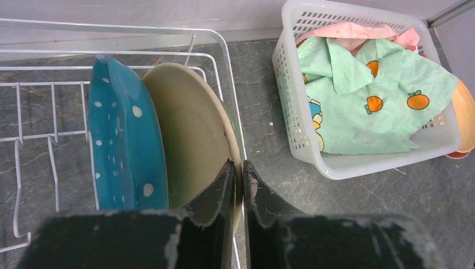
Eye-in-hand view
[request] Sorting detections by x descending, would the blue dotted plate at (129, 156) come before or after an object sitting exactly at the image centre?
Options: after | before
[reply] after
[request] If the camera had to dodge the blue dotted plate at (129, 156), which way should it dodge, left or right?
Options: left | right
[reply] right
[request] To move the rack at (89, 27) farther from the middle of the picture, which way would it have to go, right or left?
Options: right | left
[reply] left
